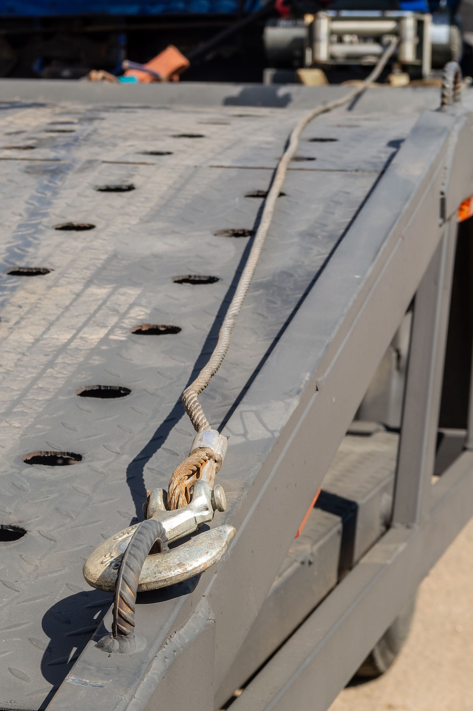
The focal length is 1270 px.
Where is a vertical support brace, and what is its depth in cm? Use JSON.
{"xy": [425, 386], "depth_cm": 201.5}
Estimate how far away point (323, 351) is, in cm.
142.6
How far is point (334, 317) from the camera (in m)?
1.485
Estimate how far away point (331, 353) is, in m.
1.455
